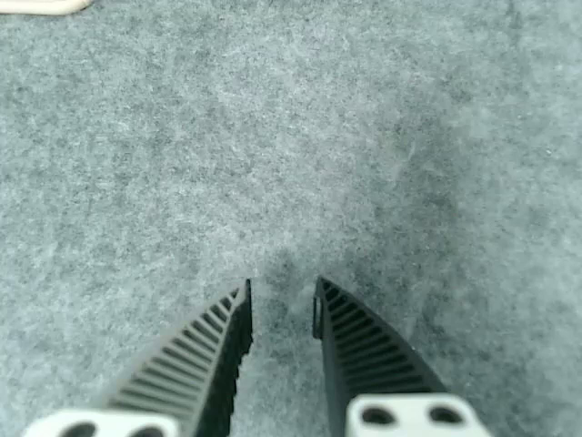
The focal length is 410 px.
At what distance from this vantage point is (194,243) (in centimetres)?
13.4

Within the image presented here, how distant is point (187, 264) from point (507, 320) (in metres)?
0.11

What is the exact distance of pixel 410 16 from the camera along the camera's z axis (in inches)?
5.68

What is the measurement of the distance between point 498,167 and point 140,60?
126 mm

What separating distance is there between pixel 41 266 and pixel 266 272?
0.07 m

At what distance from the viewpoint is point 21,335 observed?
12.8 centimetres

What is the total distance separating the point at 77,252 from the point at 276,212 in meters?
0.06

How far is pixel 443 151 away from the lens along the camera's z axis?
0.14 metres

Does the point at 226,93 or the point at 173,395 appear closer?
the point at 173,395

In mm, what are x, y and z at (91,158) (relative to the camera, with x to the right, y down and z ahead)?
(-62, -18, 135)

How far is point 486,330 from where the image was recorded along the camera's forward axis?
136mm

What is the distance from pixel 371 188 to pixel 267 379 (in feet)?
0.23

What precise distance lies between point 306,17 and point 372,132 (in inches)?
1.80

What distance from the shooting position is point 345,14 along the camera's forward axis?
14.4cm

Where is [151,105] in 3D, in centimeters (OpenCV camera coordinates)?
(-4.3, -3.6, 13.8)

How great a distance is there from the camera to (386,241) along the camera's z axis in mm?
137

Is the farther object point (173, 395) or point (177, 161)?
point (177, 161)

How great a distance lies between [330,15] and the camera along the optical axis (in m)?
0.14

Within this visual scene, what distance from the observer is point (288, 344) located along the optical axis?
13.1cm

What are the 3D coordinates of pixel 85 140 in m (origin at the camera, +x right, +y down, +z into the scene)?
(-0.064, -0.024, 0.135)
